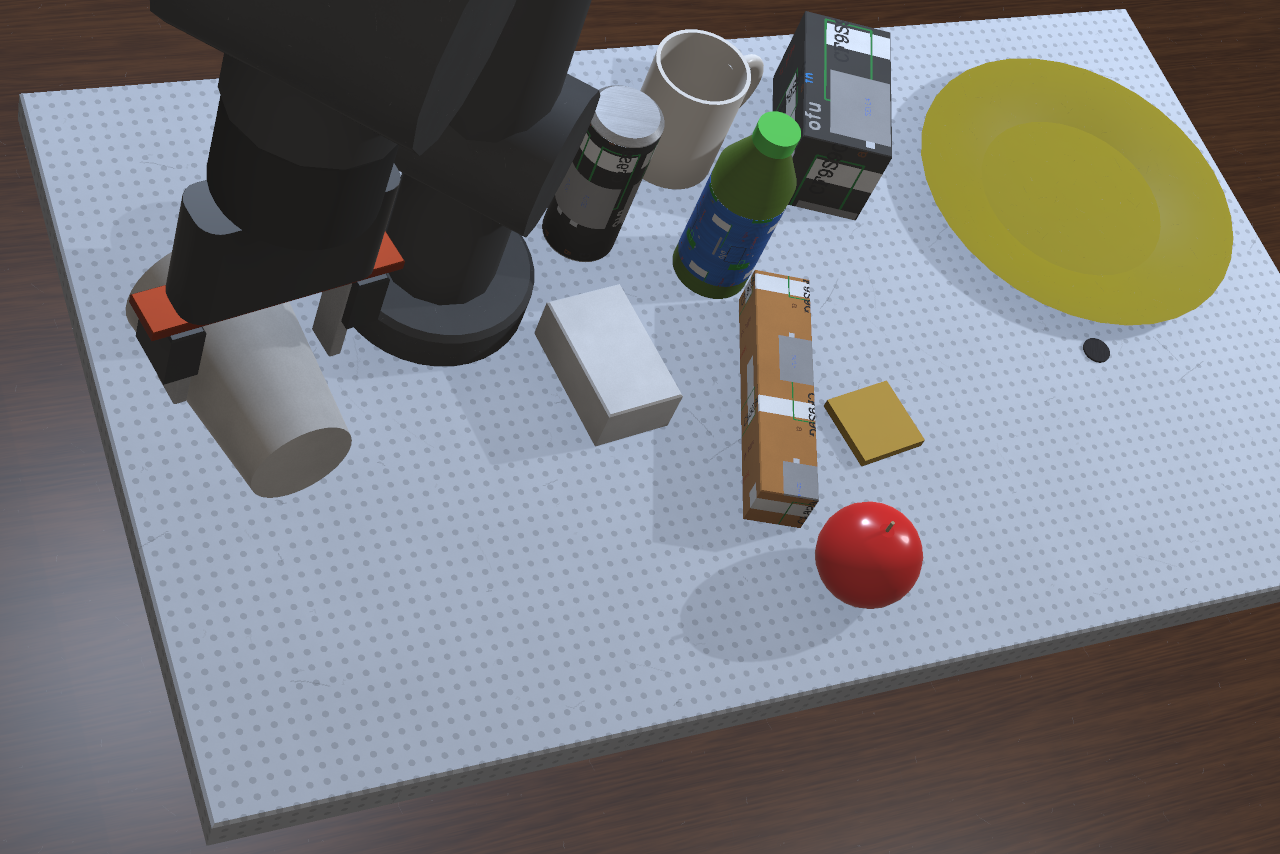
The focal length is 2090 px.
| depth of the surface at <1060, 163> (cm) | 166 |
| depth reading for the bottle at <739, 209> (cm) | 141 |
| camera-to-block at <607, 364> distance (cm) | 138 |
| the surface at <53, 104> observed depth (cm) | 142 |
